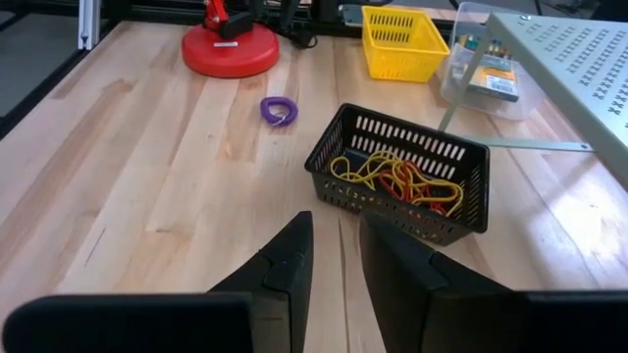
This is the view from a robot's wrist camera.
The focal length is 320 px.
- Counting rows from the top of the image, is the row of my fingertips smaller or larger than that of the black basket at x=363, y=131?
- Larger.
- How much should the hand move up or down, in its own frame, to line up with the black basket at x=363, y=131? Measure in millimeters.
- Down 25 millimeters.
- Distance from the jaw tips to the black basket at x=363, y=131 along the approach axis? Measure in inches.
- About 9.8 inches.
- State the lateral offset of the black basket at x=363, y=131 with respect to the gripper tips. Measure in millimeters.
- Right 45 millimeters.
